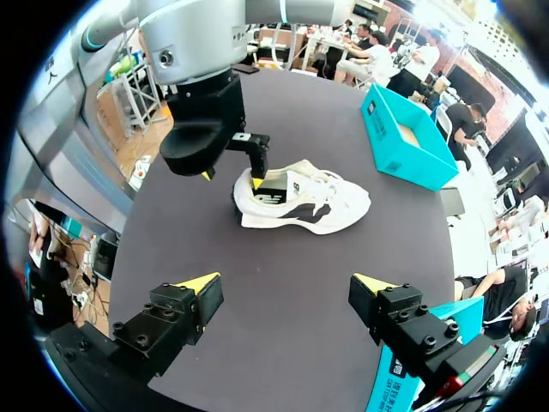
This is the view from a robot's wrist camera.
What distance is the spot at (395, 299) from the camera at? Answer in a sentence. The spot at (395, 299) has a depth from the camera of 63 millimeters.
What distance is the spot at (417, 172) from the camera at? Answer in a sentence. The spot at (417, 172) has a depth from the camera of 447 millimeters.
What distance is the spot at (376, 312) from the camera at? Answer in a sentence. The spot at (376, 312) has a depth from the camera of 71 millimeters.
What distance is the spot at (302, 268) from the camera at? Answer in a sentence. The spot at (302, 268) has a depth from the camera of 342 millimeters.
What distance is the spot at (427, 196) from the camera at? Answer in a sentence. The spot at (427, 196) has a depth from the camera of 489 millimeters.
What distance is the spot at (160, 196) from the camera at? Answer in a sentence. The spot at (160, 196) has a depth from the camera of 355 millimeters.
